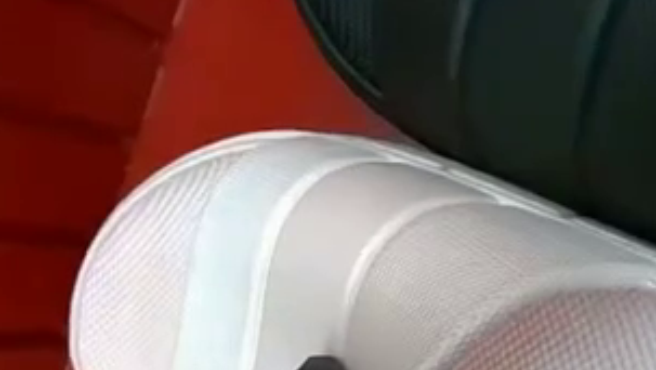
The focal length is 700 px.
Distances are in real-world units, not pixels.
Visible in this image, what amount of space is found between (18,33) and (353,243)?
0.385 ft

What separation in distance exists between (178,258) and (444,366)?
0.07m

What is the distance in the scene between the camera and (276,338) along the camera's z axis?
11.9cm

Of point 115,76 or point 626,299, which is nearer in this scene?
point 626,299

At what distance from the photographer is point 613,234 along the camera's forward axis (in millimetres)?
121

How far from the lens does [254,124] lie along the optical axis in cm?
20.1

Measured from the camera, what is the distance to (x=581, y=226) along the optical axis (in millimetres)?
121

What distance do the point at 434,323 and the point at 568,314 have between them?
0.04m

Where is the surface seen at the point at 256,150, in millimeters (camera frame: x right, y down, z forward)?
(-15, -7, 143)

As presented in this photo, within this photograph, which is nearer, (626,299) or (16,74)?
(626,299)

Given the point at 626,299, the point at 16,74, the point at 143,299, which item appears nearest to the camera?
the point at 626,299

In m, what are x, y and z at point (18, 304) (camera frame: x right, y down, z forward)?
(-0.092, 0.035, 0.201)

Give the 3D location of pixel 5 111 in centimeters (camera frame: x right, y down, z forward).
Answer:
(-8.4, -1.9, 18.2)

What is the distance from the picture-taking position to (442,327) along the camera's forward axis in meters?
0.09

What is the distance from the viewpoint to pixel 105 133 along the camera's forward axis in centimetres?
21.1

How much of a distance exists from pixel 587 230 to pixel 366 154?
45mm

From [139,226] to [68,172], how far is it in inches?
2.77

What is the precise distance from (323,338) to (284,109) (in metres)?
0.10

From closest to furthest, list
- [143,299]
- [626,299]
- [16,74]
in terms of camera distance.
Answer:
1. [626,299]
2. [143,299]
3. [16,74]

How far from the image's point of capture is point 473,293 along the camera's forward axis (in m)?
0.09

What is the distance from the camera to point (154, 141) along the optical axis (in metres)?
0.22

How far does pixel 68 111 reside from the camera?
199 mm
